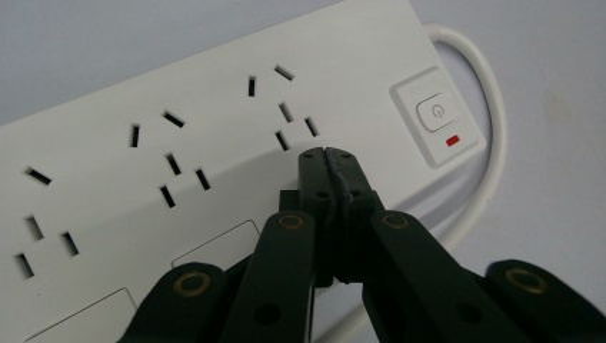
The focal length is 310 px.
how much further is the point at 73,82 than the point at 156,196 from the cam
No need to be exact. ~0.02m
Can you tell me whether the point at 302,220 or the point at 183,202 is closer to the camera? The point at 302,220
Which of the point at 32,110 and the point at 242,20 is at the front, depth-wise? The point at 32,110
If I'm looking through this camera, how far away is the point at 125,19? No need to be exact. ~0.13m
